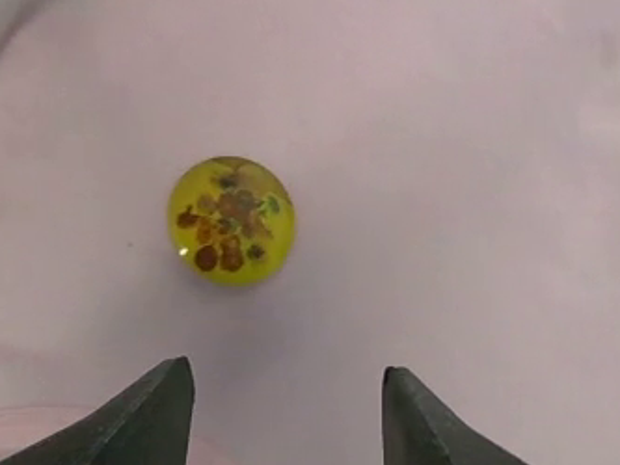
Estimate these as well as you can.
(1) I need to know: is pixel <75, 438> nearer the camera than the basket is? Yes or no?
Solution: No basket visible.
(2) Tell me the distance from the viewpoint to pixel <88, 285>.
Solution: 236 millimeters.
(3) Is there a brooch in view? Yes or no?
Solution: Yes.
